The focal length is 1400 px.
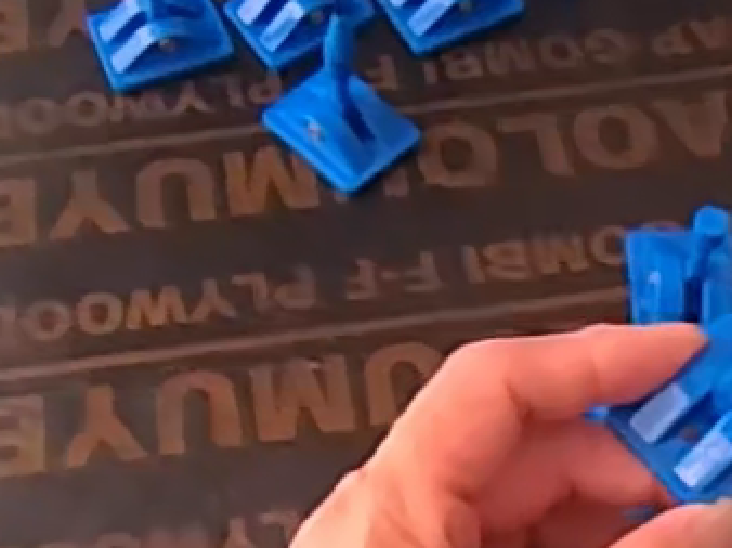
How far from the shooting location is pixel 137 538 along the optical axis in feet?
1.33

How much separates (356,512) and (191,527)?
0.406ft

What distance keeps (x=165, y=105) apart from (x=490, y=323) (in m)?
0.14

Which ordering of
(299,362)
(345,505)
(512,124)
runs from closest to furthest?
(345,505) < (299,362) < (512,124)

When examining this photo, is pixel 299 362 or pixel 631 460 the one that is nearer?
pixel 631 460

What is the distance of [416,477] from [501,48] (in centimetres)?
24.3

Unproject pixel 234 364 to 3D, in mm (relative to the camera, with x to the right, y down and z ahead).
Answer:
(-41, 28, 435)

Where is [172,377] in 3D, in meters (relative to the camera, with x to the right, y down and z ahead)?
(-0.060, 0.032, 0.431)

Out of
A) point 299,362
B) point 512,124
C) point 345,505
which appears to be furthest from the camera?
point 512,124

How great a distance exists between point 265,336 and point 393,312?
41 mm

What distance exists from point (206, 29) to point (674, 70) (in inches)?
6.51

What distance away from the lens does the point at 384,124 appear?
1.547ft

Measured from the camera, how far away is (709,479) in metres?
0.32

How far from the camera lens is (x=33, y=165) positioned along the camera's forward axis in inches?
18.67

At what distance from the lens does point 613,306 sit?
0.45 m

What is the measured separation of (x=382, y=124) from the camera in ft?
1.54

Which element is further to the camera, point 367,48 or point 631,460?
point 367,48

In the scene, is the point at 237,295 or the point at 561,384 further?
the point at 237,295

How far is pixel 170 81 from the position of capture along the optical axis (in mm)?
489

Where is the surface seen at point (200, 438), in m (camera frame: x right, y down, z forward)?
(-0.050, 0.050, 0.421)

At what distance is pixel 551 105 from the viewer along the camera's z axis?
1.604 feet

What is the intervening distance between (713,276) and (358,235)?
0.11 m

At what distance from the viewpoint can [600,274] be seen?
1.485 ft
